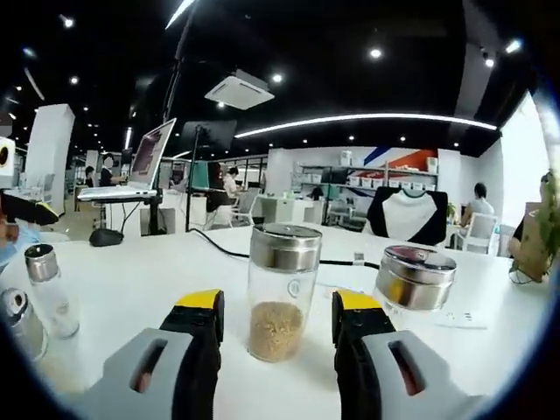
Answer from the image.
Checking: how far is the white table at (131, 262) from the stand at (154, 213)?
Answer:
about 42.2 cm
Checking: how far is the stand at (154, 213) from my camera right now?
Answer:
about 61.1 cm
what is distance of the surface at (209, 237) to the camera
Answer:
about 51.1 cm
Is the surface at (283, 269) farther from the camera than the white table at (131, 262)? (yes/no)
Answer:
no
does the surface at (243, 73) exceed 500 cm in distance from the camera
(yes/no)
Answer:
no
